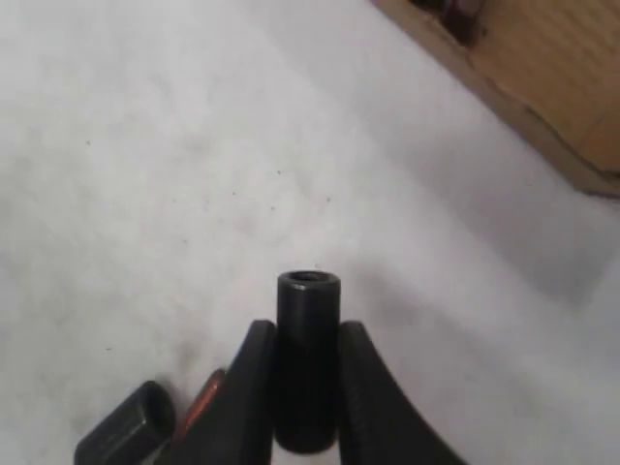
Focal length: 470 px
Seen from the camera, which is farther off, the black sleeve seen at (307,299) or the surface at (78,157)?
The surface at (78,157), by depth.
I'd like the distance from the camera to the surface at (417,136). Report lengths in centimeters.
Approximately 16.0 centimetres.
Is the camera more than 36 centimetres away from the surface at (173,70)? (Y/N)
N
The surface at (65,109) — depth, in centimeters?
17.5 centimetres from the camera.
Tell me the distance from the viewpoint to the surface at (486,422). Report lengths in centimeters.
I'd say 16.2 centimetres.
